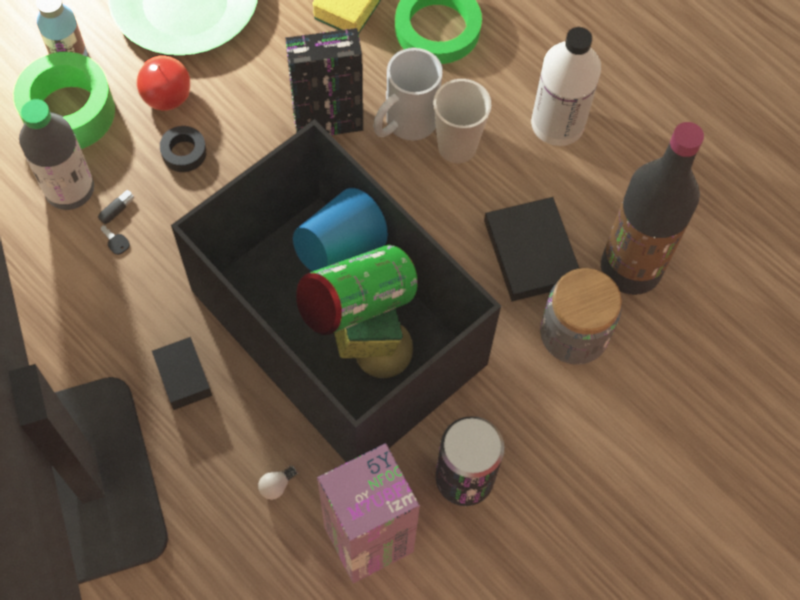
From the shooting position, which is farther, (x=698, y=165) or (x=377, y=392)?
(x=698, y=165)

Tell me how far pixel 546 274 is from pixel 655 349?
0.506ft

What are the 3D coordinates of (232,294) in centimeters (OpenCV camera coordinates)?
(-17.4, -0.6, 131.8)

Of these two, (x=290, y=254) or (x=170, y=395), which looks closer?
(x=170, y=395)

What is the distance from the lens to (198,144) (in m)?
1.56

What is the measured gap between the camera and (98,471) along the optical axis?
1.39 meters

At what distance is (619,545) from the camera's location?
4.543 ft

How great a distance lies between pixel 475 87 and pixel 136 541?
2.140 feet

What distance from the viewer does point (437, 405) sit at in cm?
143.8

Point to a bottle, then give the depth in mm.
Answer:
[566,89], 1476 mm

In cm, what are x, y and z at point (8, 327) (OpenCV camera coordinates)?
(-38.3, 2.7, 123.8)

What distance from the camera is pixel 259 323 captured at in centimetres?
130.3

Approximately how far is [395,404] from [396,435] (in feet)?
0.37

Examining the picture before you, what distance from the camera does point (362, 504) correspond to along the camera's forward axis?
1.20 metres

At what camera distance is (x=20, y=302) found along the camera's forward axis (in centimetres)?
148.8

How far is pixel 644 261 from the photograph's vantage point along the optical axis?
1.43 meters

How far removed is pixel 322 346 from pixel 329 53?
33.6cm

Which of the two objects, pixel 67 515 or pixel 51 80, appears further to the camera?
pixel 51 80
